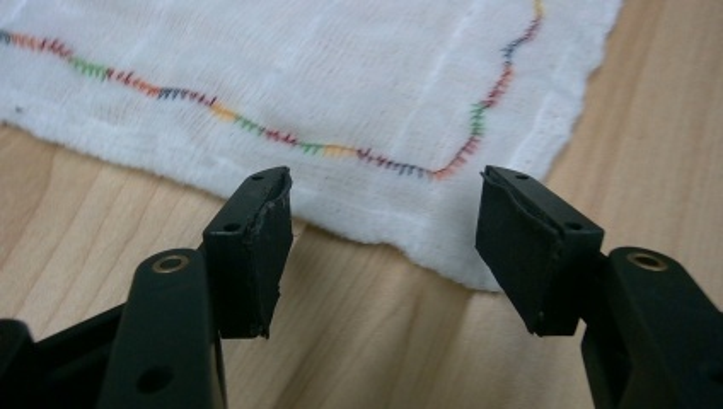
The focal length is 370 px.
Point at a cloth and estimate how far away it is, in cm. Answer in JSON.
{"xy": [382, 94], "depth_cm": 13.2}
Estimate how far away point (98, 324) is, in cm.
6.1
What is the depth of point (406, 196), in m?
0.12
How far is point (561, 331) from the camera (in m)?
0.08
